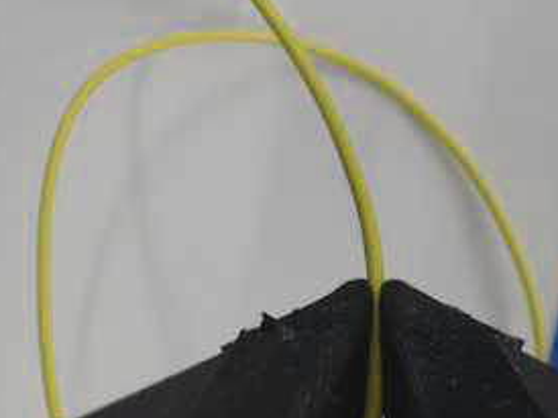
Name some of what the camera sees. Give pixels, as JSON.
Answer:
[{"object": "solder", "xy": [320, 96]}]

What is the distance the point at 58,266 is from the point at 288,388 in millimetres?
175

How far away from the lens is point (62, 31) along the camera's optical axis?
273 millimetres

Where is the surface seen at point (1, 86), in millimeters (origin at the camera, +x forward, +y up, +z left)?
(271, 25, 57)

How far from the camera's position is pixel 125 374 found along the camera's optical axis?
0.893ft

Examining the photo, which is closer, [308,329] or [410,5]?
[308,329]

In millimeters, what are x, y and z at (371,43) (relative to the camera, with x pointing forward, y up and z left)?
(281, 36, -20)

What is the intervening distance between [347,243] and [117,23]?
0.067m

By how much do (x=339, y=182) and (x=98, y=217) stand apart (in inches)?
2.01

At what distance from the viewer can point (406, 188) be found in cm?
28.1

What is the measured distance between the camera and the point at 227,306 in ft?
0.900

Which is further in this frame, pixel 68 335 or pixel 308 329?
pixel 68 335

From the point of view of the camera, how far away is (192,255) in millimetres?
274

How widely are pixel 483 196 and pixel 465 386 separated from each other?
0.176 m

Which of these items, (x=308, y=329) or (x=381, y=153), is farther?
(x=381, y=153)

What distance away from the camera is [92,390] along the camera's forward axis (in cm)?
27.1

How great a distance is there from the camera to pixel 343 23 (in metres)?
0.280

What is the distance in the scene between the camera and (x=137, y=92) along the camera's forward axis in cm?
27.4
